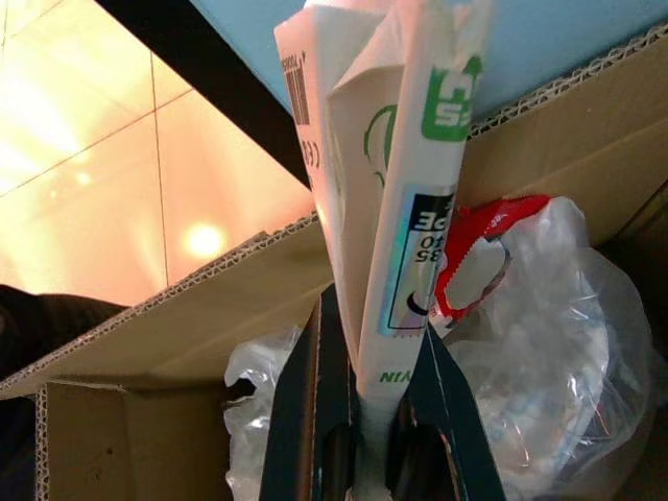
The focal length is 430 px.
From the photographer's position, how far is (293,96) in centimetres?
7.2

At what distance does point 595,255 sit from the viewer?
0.216 meters

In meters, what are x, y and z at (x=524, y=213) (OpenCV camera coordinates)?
(0.093, -0.017, 0.210)

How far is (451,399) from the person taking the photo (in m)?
0.067

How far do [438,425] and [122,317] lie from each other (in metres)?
0.164

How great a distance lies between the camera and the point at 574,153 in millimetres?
184

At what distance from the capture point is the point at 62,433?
7.92 inches

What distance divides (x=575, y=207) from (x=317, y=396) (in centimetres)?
21.0

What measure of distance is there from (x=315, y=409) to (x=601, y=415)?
0.622 feet

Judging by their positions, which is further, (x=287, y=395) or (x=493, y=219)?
(x=493, y=219)

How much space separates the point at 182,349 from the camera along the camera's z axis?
0.234 metres

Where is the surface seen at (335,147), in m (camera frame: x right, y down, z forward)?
(0.000, -0.015, 0.061)

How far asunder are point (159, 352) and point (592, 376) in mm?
217

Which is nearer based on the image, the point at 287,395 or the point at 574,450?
the point at 287,395

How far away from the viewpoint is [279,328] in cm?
25.1

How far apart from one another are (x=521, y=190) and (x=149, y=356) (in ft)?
0.686

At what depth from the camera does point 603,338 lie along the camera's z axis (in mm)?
197

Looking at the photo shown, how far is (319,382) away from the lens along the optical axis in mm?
66

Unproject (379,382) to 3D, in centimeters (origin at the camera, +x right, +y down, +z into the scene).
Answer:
(0.6, 2.0, 6.4)

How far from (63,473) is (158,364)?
0.214ft
